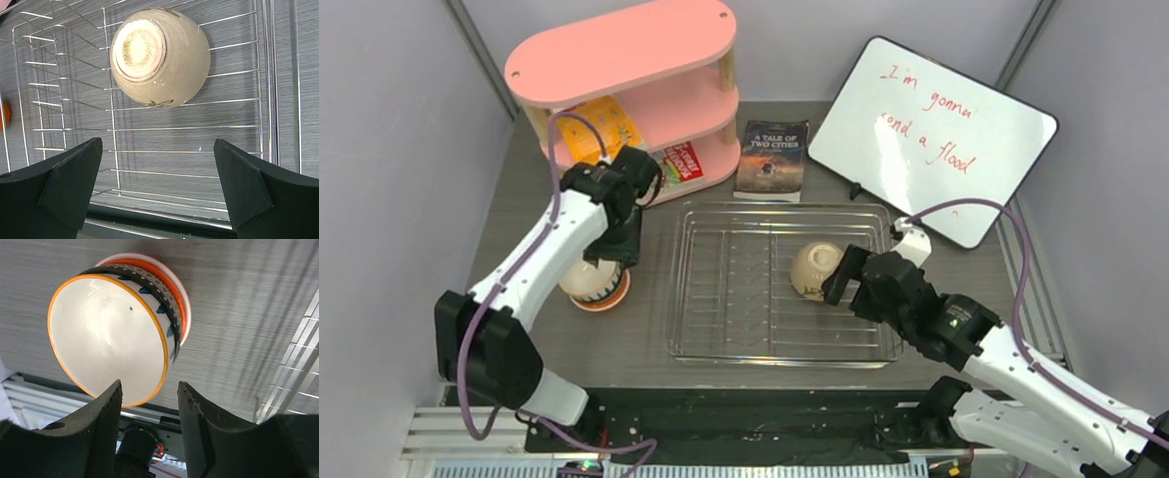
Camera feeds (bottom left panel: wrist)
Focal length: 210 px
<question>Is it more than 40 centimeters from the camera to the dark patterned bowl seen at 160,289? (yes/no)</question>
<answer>no</answer>
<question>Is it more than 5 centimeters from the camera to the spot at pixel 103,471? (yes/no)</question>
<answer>yes</answer>
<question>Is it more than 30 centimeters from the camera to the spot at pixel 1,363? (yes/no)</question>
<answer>yes</answer>
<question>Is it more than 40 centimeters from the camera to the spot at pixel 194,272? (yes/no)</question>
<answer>no</answer>
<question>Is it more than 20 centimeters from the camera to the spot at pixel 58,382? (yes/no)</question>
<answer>yes</answer>
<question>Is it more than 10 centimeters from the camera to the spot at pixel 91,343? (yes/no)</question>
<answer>yes</answer>
